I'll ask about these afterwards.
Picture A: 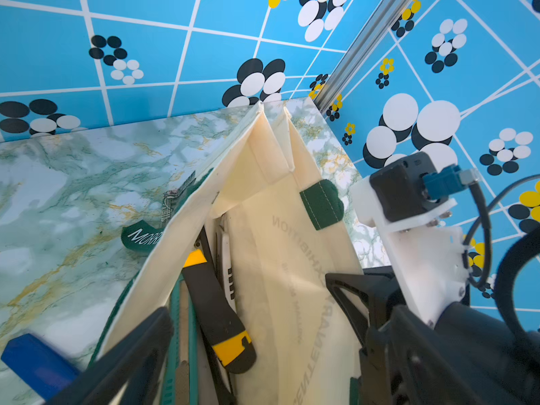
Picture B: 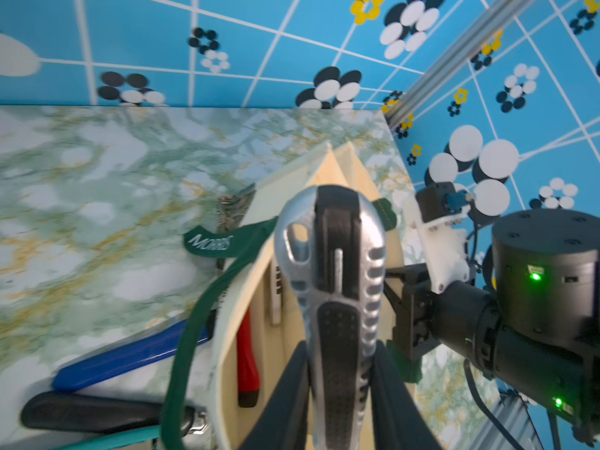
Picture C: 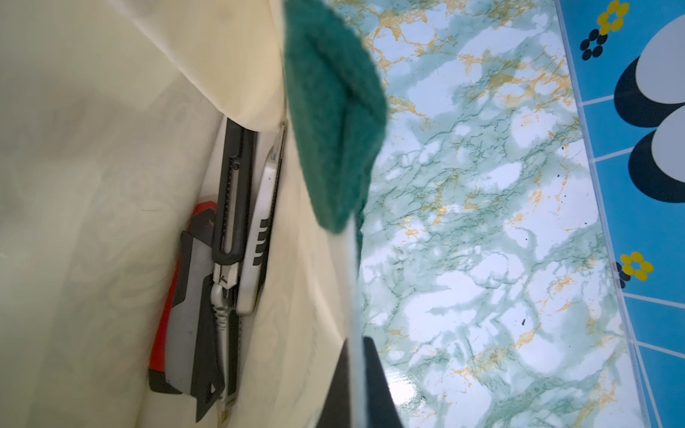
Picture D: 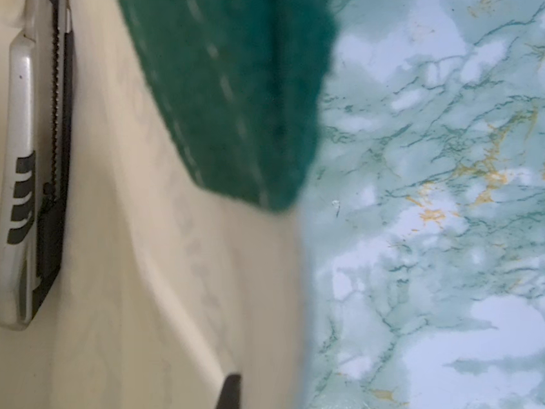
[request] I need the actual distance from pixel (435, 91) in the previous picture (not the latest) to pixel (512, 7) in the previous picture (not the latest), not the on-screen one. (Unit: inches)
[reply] ~6 inches
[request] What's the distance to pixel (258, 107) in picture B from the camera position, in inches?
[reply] ~19 inches
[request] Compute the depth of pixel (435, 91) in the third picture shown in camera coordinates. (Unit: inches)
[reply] ~11 inches
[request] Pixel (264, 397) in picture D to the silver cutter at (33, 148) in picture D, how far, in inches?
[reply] ~6 inches
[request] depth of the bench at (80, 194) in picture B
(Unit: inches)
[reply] ~14 inches
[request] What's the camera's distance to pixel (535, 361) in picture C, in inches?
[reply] ~11 inches
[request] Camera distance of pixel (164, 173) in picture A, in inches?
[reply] ~14 inches
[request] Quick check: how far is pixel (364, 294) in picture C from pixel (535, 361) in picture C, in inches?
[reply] ~8 inches
